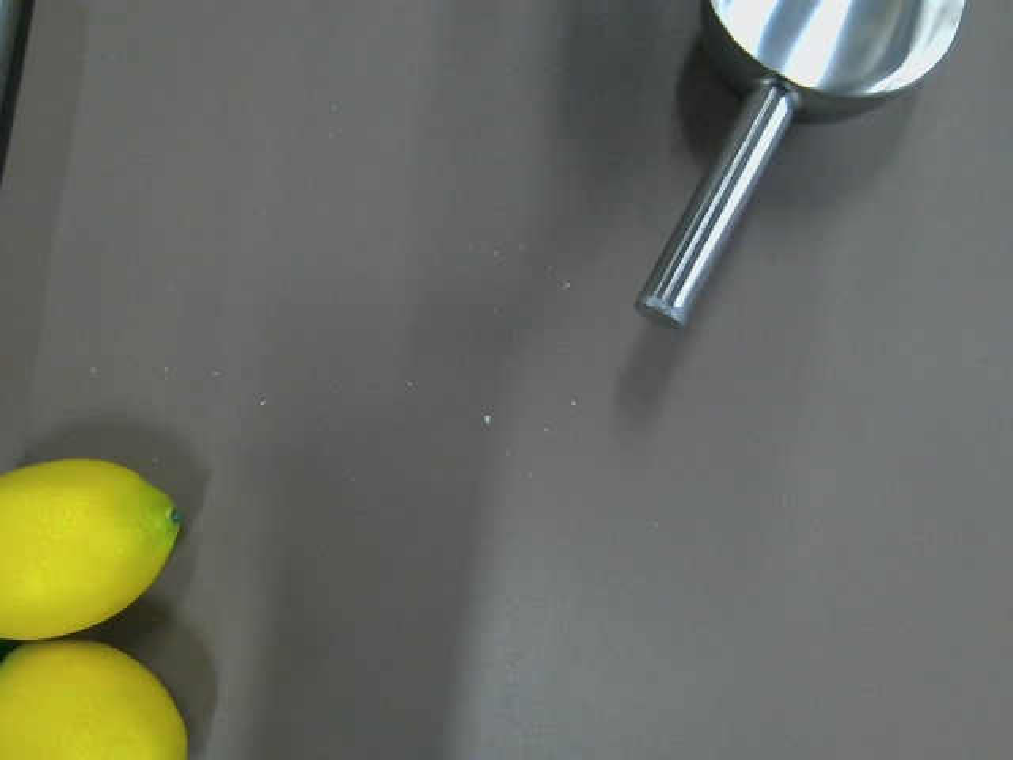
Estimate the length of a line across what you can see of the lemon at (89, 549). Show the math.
Actual size: about 6.3 cm
Edge pixels: (89, 459), (89, 626)
Size in pixels = 626 - 459 = 167 px
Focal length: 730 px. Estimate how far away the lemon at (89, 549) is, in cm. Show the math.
Distance from the camera = focal length * actual size / size in pixels = 730 * 6.3 / 167 = 27.5 cm
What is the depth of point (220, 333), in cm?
31.9
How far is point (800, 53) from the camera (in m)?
0.275
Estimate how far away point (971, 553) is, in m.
0.302
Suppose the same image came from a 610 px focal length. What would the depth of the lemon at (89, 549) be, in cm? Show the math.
Distance from the camera = focal length * actual size / size in pixels = 610 * 6.3 / 167 = 23.0 cm
